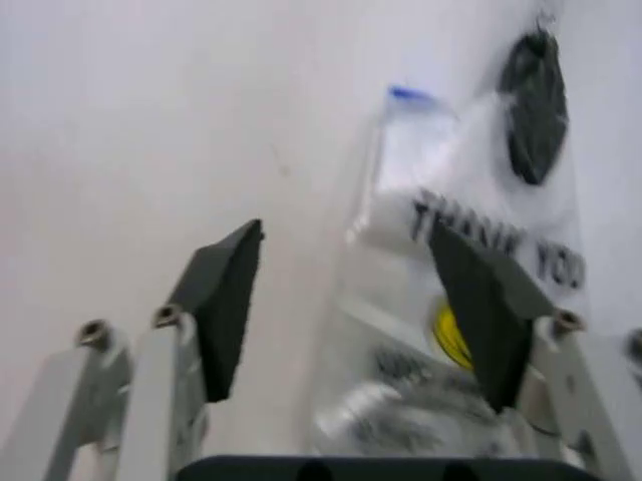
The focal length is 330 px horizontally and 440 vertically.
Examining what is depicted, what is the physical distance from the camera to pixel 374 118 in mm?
355

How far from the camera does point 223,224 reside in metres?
0.37

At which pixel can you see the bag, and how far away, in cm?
(401, 286), 35.0 cm

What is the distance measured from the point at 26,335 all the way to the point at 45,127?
184 millimetres

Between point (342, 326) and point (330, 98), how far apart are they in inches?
7.25

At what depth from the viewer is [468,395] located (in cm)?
38.6

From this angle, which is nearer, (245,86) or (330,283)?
(245,86)

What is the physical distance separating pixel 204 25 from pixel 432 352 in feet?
1.14

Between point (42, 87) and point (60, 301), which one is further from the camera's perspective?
point (60, 301)

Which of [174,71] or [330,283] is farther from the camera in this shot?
[330,283]

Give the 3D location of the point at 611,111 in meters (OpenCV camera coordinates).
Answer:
(0.348, -0.119, 0.387)

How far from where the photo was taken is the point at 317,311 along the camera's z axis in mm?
404

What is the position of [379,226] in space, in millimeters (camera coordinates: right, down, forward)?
(60, -13, 329)

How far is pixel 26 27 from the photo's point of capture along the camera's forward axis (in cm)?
29.4

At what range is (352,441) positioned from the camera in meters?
0.37

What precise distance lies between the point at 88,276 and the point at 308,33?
31.1 centimetres

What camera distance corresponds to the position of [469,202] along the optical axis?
0.34 meters

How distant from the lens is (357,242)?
33.9 cm
